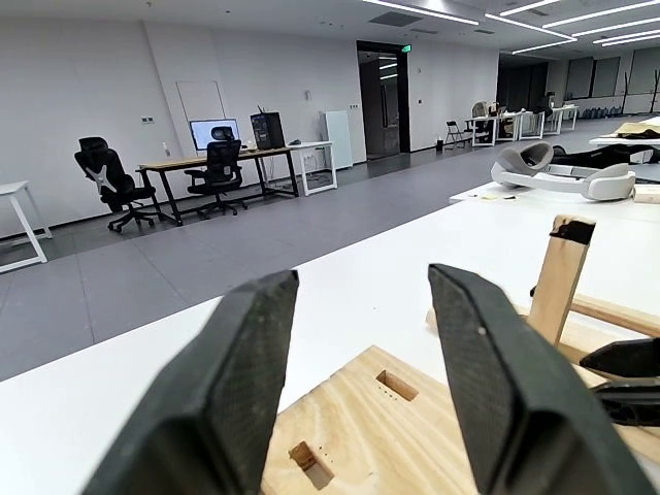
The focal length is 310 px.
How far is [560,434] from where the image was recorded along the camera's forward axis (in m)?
0.046

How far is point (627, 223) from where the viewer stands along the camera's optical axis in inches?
22.19

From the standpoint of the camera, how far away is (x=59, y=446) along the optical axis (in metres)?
0.255

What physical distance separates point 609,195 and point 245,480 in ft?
2.753

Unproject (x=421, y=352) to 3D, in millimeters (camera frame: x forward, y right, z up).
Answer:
(326, 76, -93)

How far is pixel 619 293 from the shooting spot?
37.2 cm

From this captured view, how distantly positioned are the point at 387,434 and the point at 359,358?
0.076 metres

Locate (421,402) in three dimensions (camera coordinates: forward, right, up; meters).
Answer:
(0.230, 0.053, -0.103)

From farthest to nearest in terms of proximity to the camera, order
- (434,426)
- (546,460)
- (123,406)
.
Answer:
(123,406), (434,426), (546,460)

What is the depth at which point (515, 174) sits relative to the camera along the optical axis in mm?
828

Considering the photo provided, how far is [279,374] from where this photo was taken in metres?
0.083

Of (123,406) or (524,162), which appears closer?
(123,406)

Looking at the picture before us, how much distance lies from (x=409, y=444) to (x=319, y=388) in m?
0.081

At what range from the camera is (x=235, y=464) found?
6.0 cm

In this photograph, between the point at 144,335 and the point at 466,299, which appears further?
the point at 144,335

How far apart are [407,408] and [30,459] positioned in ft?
0.992

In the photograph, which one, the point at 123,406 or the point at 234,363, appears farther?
the point at 123,406

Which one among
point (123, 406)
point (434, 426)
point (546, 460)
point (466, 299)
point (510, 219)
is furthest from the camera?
point (510, 219)

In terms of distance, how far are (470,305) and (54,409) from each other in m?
0.398

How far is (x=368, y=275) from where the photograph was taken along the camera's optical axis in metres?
0.487

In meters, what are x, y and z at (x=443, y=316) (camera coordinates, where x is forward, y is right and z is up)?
(0.084, 0.025, -0.014)

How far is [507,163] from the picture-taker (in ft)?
2.741

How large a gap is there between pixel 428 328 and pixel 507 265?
0.642 feet
